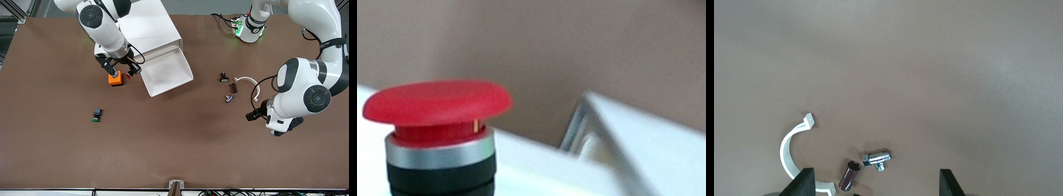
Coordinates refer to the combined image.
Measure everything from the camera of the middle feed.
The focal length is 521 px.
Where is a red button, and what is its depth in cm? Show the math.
Pixel: (438, 106)
Edges: (368, 119), (507, 108)
Apparent size = √((507 − 368)² + (119 − 108)²) = 139 px
Real size ≈ 3.9 cm
Distance = focal length × real size ÷ apparent size = 521 × 3.9 ÷ 139 = 14.6 cm
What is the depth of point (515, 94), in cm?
45.7
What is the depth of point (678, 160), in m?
0.324
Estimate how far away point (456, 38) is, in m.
0.446
